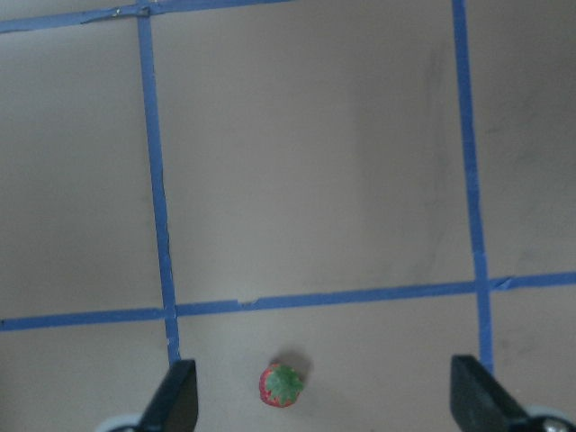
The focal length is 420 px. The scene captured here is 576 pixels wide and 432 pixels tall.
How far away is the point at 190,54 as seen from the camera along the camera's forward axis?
0.324 metres

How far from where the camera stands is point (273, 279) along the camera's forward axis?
12.93 inches

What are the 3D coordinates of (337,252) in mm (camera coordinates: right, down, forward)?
(37, 27, 326)

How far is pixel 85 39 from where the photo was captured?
32.6cm

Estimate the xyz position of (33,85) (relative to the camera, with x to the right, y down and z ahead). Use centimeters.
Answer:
(-20.2, -10.4, 32.9)

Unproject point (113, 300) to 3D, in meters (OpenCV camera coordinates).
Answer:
(-0.140, 0.066, 0.333)

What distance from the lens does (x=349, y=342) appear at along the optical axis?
0.328 m

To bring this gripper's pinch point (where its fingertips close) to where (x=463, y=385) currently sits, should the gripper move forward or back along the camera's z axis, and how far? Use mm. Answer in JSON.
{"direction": "back", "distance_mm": 25}

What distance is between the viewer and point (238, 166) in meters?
0.326

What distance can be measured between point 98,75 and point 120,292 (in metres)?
0.172

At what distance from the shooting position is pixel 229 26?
1.057 feet

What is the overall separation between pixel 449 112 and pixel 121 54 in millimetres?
257

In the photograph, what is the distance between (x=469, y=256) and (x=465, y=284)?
2.3cm

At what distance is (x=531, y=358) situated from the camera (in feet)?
1.062

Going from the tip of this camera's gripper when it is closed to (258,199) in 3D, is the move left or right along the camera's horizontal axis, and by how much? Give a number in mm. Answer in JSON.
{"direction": "left", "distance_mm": 36}

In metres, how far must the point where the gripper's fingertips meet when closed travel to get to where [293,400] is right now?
0.168

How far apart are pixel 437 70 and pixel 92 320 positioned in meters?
0.333

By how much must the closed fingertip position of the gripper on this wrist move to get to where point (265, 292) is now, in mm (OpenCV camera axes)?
(-31, 2, 169)

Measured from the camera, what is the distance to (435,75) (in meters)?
0.318

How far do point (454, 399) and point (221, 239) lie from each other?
220 mm

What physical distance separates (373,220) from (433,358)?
0.386ft

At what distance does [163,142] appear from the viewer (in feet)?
1.074
